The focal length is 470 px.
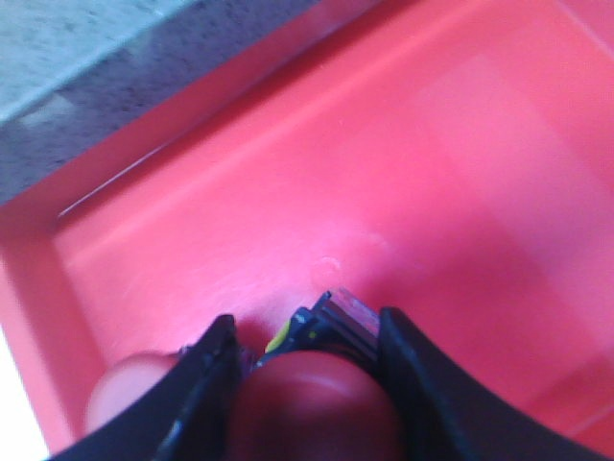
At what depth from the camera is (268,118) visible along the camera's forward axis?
0.808 feet

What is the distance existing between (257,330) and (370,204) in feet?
0.265

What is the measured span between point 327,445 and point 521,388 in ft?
0.460

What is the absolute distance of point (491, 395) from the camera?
0.077 meters

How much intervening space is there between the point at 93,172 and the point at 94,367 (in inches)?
3.64

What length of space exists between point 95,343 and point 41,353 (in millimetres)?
27

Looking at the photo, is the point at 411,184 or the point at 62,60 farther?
the point at 411,184

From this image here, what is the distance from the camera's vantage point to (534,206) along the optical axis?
0.214 m

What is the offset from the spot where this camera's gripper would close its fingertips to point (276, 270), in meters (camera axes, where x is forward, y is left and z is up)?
(0.111, 0.016, 0.007)

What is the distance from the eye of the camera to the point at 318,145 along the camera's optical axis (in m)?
0.239

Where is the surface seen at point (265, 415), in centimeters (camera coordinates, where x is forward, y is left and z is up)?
(9.3, 0.8, -3.8)

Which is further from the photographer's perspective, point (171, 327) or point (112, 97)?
point (171, 327)

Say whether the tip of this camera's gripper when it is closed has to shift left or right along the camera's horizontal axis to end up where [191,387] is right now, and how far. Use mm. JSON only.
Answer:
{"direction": "left", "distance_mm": 22}

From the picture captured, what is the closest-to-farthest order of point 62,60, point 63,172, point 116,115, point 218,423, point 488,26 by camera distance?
point 218,423 → point 62,60 → point 116,115 → point 63,172 → point 488,26

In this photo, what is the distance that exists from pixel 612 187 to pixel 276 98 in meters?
0.163

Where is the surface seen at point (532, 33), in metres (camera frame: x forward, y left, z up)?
(0.234, -0.112, 0.091)

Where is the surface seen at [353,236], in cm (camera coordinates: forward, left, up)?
(22.5, -2.4, -0.8)

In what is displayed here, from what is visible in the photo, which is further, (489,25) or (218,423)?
(489,25)

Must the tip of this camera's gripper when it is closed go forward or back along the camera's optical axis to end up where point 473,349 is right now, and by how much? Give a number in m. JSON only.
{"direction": "forward", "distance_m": 0.088}

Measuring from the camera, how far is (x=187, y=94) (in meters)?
0.215

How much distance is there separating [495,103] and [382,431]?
0.185 m

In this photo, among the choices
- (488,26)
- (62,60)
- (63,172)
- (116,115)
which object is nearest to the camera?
(62,60)

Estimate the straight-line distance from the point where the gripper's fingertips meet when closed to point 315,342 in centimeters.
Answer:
0.2

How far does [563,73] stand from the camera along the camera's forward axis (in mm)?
226

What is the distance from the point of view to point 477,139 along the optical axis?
0.741 ft

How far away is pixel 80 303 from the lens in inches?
9.48

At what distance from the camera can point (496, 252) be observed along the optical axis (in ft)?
0.698
